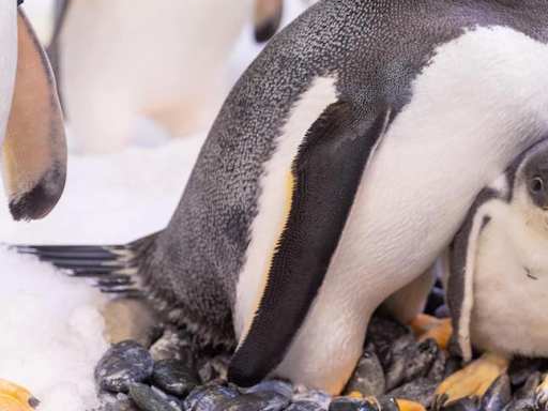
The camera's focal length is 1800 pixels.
camera-to-smooth stone seen at x=123, y=366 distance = 1.46 m.
the surface at x=276, y=181 camera range = 1.43 m.
the surface at x=35, y=156 range from camera = 1.49 m.
the surface at x=304, y=182 camera range = 1.38 m.
measured depth of the surface at x=404, y=59 = 1.40 m.
the surface at x=304, y=182 to the smooth stone seen at x=123, y=366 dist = 0.23 m.
the surface at x=404, y=59 ↔ the surface at x=276, y=181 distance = 0.14 m.
